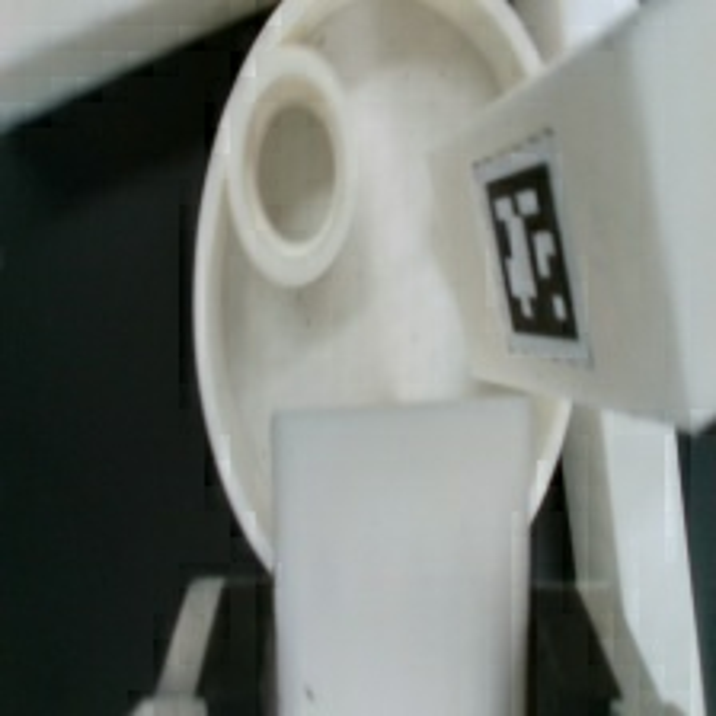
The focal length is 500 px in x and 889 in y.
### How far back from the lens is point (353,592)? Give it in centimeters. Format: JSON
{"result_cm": 7.5}

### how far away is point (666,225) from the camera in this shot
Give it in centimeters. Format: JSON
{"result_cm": 7.3}

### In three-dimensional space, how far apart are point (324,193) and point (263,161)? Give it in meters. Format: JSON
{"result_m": 0.018}

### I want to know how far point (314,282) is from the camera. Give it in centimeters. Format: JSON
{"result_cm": 15.0}

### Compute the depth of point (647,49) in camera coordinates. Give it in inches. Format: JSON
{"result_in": 2.8}

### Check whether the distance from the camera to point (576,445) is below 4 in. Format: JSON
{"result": false}

